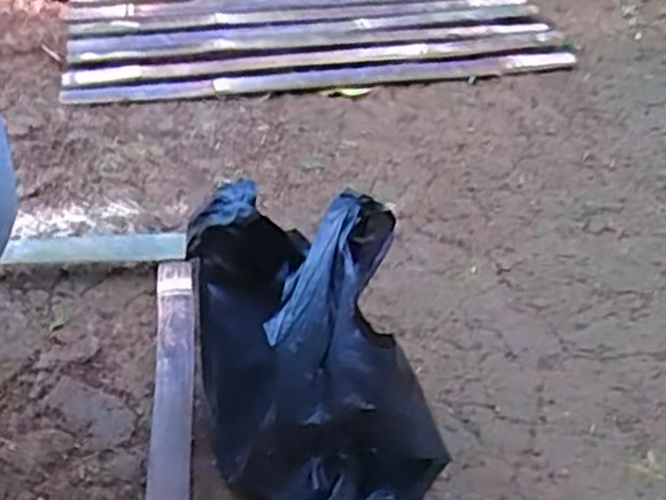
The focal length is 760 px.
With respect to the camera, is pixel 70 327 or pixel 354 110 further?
pixel 354 110

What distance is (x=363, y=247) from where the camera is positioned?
41.7 cm

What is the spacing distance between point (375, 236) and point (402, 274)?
0.943ft

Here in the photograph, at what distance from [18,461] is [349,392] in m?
0.274

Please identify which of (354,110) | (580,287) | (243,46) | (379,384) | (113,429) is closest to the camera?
(379,384)

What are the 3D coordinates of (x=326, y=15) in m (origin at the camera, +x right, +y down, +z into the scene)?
(-0.011, -0.330, 1.136)

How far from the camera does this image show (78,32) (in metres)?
1.067

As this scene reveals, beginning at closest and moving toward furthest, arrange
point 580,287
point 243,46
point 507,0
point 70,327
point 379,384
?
1. point 379,384
2. point 70,327
3. point 580,287
4. point 243,46
5. point 507,0

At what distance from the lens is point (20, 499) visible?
0.483 metres

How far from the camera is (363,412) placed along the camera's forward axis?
1.226 feet

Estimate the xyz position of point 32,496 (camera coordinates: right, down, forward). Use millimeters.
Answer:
(-201, 165, 485)

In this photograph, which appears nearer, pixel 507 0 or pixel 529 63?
pixel 529 63

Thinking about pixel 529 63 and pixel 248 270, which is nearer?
pixel 248 270

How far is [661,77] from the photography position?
3.401 ft

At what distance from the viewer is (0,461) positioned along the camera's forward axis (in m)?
0.506

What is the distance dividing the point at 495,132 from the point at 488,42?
0.211 metres

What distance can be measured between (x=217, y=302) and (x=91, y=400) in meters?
0.168

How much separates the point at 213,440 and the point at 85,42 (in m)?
0.725

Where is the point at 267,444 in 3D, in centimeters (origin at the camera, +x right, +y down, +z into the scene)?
(-3.7, 10.9, 41.3)

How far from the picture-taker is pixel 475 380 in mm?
592

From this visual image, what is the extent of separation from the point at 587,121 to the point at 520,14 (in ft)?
0.895

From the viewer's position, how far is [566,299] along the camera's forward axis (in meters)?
0.676

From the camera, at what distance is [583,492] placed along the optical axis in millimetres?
510
